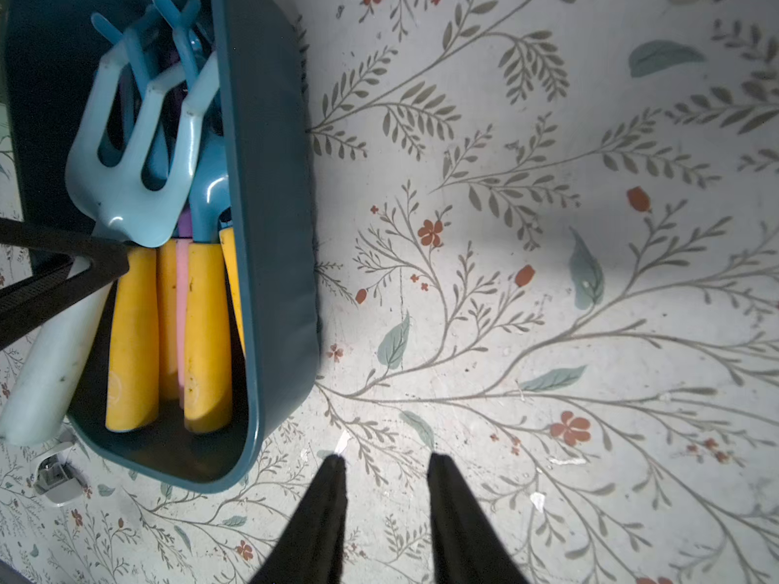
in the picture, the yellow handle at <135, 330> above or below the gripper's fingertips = above
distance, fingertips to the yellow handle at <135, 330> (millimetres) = 179
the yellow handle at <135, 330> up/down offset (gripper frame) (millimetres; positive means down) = 20
